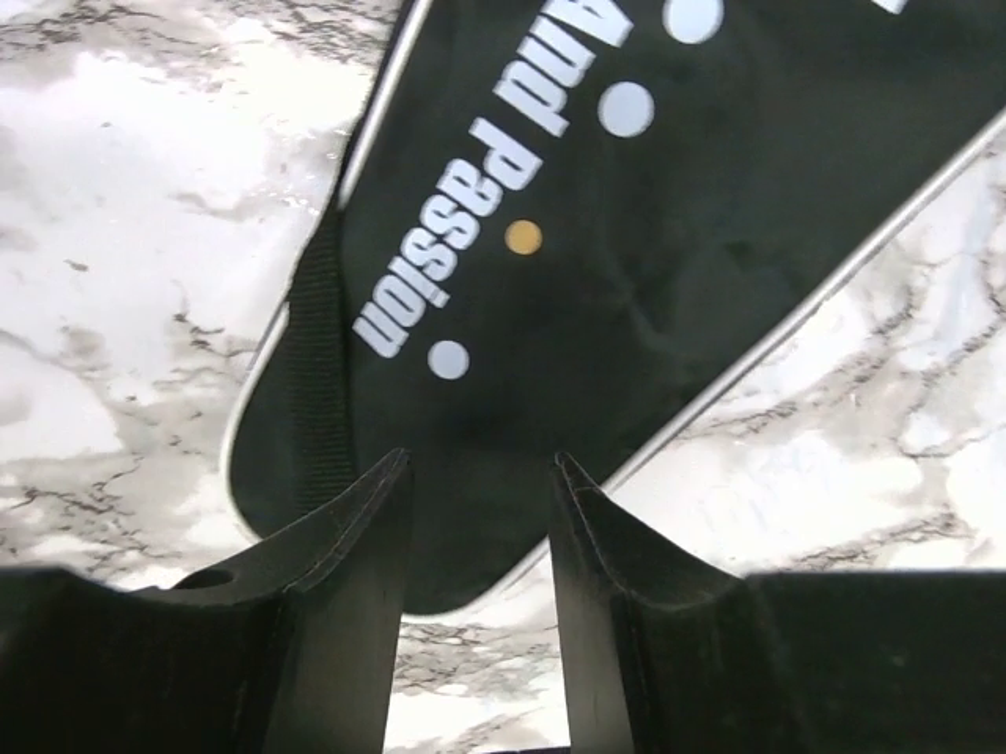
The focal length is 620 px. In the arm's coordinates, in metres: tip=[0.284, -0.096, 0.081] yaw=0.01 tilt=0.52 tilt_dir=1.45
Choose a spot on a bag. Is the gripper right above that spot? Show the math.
Bag: at (594, 195)
Going straight down, the gripper lands at: (475, 397)
Error right in the image ~ 0.032 m
Error up in the image ~ 0.060 m
Image right, in the arm's axes = (cos(yaw), sin(yaw)) = (cos(0.01), sin(0.01)) = (1.000, 0.010)
Image up, in the arm's axes = (-sin(yaw), cos(yaw)) = (-0.010, 1.000)
Move = error right * image right + error up * image up = 0.032 * (1.000, 0.010) + 0.060 * (-0.010, 1.000) = (0.031, 0.060) m
Target = tip + move = (0.284, -0.096) + (0.031, 0.060) = (0.315, -0.036) m
Distance to move = sqrt(0.031**2 + 0.060**2) = 0.068 m
Lined up (within 0.02 m)? 0.068 >= 0.02, so no
